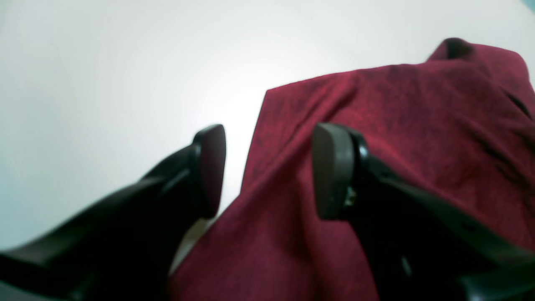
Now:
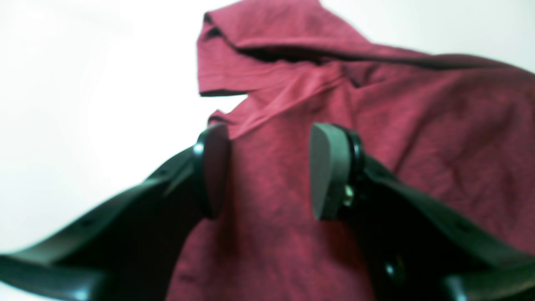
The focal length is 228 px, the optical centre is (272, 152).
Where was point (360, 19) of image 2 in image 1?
out of view
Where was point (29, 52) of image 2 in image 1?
[229, 26]
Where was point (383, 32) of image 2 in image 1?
out of view
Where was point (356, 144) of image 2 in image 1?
on the gripper
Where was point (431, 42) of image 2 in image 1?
out of view
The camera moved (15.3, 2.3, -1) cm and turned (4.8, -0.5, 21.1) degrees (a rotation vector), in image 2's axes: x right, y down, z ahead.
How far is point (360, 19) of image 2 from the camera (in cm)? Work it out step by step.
In image 1: out of view, so can't triangulate
Estimated depth ≈ 21.1 cm
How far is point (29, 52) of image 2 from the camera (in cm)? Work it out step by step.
In image 1: (229, 26)
Lens distortion: too large to triangulate
Estimated depth ≈ 19.8 cm
